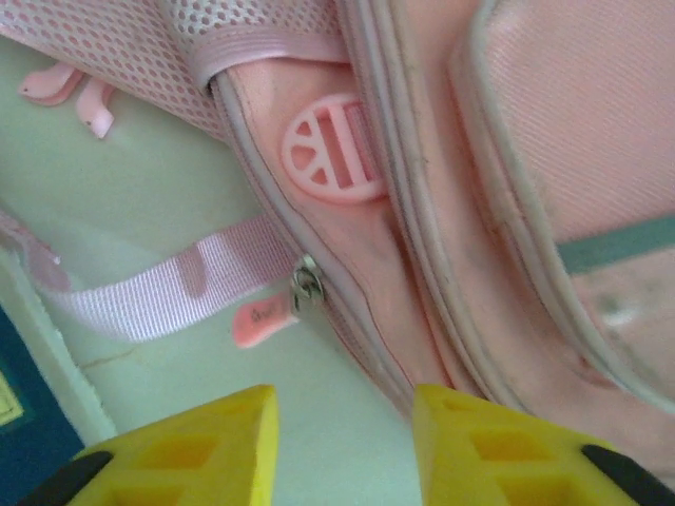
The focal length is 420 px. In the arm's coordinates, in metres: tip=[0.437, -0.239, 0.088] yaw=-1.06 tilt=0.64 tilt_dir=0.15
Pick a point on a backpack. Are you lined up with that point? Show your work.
Backpack: pixel (458, 163)
Going straight down, the gripper lands at: (304, 366)
Error right in the picture ≈ 0.036 m
Error up in the picture ≈ 0.061 m
Picture right, in the arm's axes = (cos(yaw), sin(yaw)) = (cos(-1.06), sin(-1.06)) = (0.489, -0.872)
Picture up, in the arm's axes = (-sin(yaw), cos(yaw)) = (0.872, 0.489)
Move = error right × picture right + error up × picture up = 0.036 × (0.489, -0.872) + 0.061 × (0.872, 0.489) = (0.071, -0.002) m
Goal = tip + move = (0.437, -0.239) + (0.071, -0.002) = (0.508, -0.241) m
Distance to move = √(0.071² + (-0.002)²) = 0.071 m
Lined up (within 0.02 m)? 0.071 ≥ 0.02, so no
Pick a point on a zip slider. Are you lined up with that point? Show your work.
Zip slider: pixel (258, 320)
Going straight down, the gripper lands at: (304, 366)
Error right in the picture ≈ -0.017 m
Error up in the picture ≈ 0.016 m
Picture right, in the arm's axes = (cos(yaw), sin(yaw)) = (cos(-1.06), sin(-1.06)) = (0.489, -0.872)
Picture up, in the arm's axes = (-sin(yaw), cos(yaw)) = (0.872, 0.489)
Move = error right × picture right + error up × picture up = -0.017 × (0.489, -0.872) + 0.016 × (0.872, 0.489) = (0.006, 0.023) m
Goal = tip + move = (0.437, -0.239) + (0.006, 0.023) = (0.443, -0.216) m
Distance to move = √(0.006² + 0.023²) = 0.024 m
Lined up (within 0.02 m)? 0.024 ≥ 0.02, so no
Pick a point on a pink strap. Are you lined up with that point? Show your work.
Pink strap: pixel (245, 257)
Going straight down, the gripper lands at: (304, 366)
Error right in the picture ≈ -0.022 m
Error up in the picture ≈ 0.039 m
Picture right, in the arm's axes = (cos(yaw), sin(yaw)) = (cos(-1.06), sin(-1.06)) = (0.489, -0.872)
Picture up, in the arm's axes = (-sin(yaw), cos(yaw)) = (0.872, 0.489)
Move = error right × picture right + error up × picture up = -0.022 × (0.489, -0.872) + 0.039 × (0.872, 0.489) = (0.023, 0.038) m
Goal = tip + move = (0.437, -0.239) + (0.023, 0.038) = (0.460, -0.201) m
Distance to move = √(0.023² + 0.038²) = 0.044 m
Lined up (within 0.02 m)? 0.044 ≥ 0.02, so no
